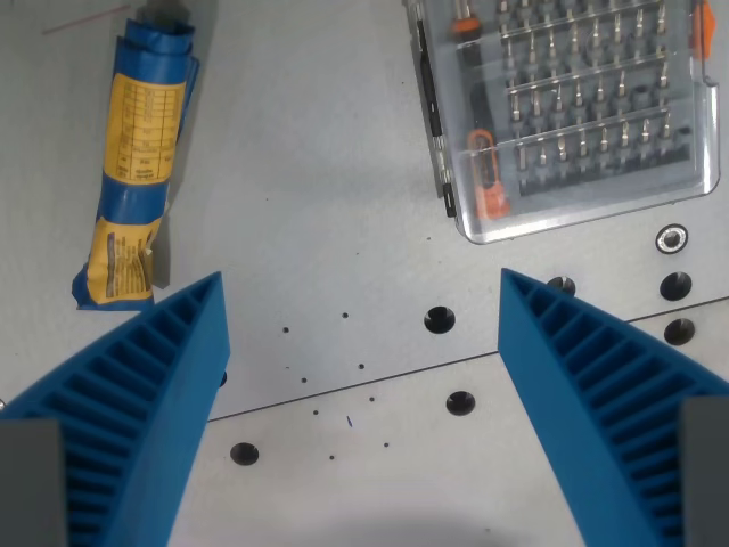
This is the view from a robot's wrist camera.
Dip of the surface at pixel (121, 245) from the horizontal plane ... 10 degrees
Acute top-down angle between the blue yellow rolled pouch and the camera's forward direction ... 19 degrees
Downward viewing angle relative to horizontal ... 65 degrees
